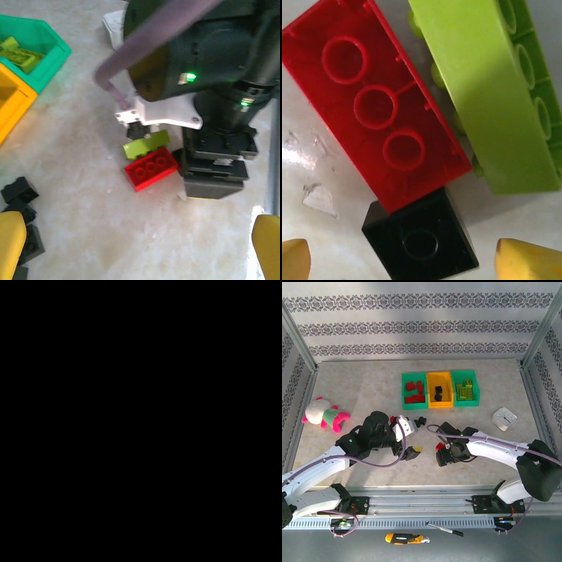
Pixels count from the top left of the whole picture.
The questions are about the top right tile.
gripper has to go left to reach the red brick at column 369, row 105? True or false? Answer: true
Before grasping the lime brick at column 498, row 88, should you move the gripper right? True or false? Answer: true
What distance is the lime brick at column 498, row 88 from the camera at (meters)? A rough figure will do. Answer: 0.06 meters
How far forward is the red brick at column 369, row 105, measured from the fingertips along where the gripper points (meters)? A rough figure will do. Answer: 0.01 meters
